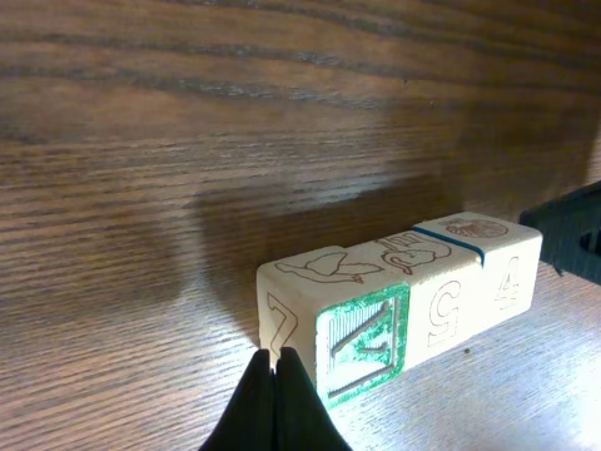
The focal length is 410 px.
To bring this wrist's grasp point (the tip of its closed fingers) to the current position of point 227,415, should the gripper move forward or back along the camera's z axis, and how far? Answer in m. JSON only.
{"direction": "back", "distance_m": 0.030}

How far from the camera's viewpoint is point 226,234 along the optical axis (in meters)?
0.110

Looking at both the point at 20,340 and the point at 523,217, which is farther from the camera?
the point at 523,217

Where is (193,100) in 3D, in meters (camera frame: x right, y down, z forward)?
(-0.026, -0.030, 0.098)

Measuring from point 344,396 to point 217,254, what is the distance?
49 millimetres

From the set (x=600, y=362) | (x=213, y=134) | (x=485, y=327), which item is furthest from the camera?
(x=600, y=362)

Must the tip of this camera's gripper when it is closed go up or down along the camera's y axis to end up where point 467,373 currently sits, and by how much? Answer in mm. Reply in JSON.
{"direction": "down", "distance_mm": 37}

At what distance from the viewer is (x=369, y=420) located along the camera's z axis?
0.164m

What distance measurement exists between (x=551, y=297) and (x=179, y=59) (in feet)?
0.724

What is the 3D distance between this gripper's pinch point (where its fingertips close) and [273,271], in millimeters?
28

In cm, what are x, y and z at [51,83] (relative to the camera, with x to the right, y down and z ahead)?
(-5.2, -3.0, 8.1)

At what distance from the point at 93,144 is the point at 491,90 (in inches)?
5.49

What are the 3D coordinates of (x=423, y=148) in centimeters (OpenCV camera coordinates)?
(4.3, -2.7, 14.3)

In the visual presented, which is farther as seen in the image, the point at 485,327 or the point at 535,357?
the point at 535,357

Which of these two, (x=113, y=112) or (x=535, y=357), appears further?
(x=535, y=357)

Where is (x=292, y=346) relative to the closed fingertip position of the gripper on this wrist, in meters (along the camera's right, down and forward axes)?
(0.004, -0.003, 0.009)

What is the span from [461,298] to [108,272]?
0.097 metres

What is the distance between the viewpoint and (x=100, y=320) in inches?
3.84

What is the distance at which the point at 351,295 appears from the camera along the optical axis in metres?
0.100

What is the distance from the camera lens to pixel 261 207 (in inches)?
4.49

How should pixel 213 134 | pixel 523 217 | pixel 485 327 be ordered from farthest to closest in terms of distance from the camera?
1. pixel 523 217
2. pixel 485 327
3. pixel 213 134

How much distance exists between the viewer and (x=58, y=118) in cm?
8.3

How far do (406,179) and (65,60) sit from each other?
0.349 ft

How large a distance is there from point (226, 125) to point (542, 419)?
272 millimetres

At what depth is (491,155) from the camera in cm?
16.5

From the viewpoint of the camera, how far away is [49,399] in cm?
9.5

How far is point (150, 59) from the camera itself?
0.090 meters
